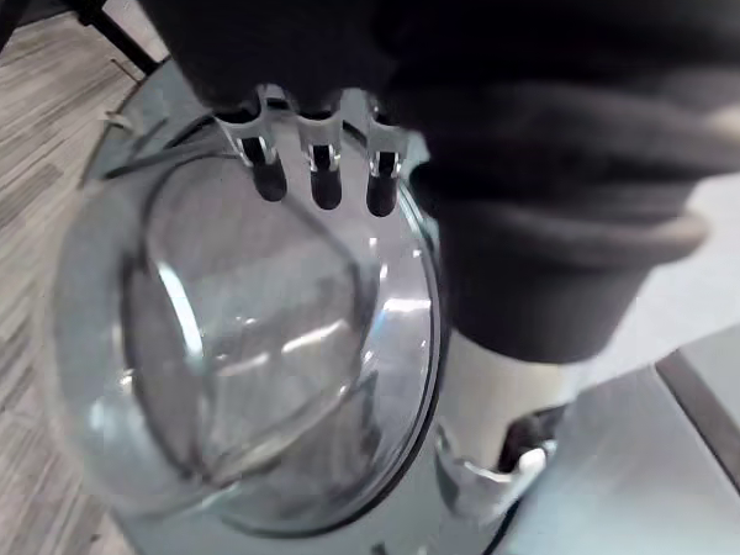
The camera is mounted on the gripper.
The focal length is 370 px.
Check if the spot at (x=174, y=38) is closer to camera than the spot at (x=197, y=165).
=> Yes
Need the farther of the spot at (x=546, y=317) and the spot at (x=452, y=359) from the camera.
=> Of the spot at (x=546, y=317) and the spot at (x=452, y=359), the one sitting further away is the spot at (x=452, y=359).
am i right that the spot at (x=9, y=360) is further from camera than the spot at (x=712, y=99)
=> Yes
Camera-to-spot at (x=677, y=202) range? I need it in centimetres.
=> From the viewpoint of this photo, the spot at (x=677, y=202) is 4.6 centimetres away.
The spot at (x=677, y=202) to the spot at (x=197, y=165), how far? I need it in centimetres.
=> The estimated distance from the spot at (x=197, y=165) to the spot at (x=677, y=202) is 29.5 centimetres.
